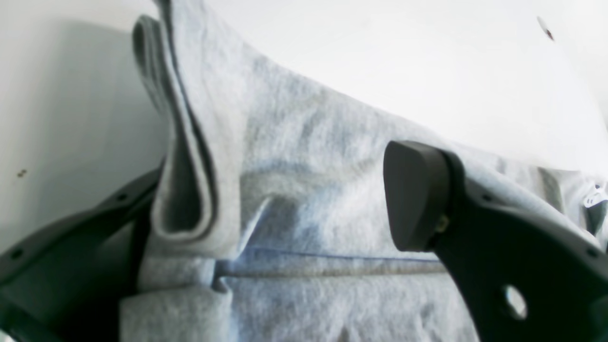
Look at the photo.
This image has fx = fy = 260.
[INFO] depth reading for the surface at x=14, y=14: 101 mm.
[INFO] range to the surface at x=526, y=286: 56 mm.
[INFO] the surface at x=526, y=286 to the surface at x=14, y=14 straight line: 195 mm.
